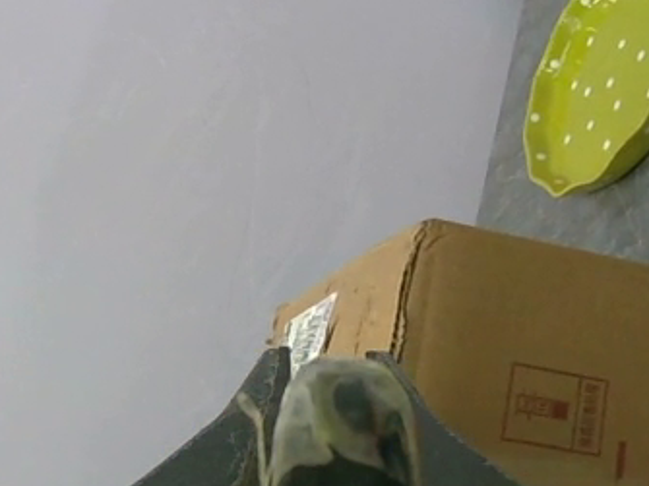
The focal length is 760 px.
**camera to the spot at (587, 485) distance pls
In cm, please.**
20.2

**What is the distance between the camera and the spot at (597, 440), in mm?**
205

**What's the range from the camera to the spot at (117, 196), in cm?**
73.8

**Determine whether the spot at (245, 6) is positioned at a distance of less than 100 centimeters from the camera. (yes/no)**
Yes.

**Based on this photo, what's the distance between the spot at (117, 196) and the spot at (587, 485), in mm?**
610

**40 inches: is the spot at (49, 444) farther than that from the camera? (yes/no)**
No.

